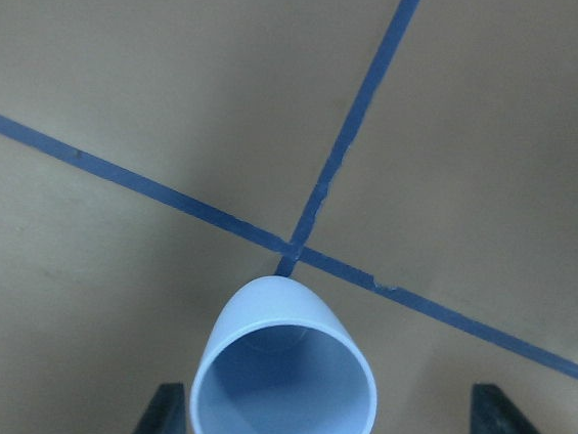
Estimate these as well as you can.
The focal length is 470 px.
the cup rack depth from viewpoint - Cup rack not visible.
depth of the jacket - Jacket not found.
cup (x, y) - column 284, row 389
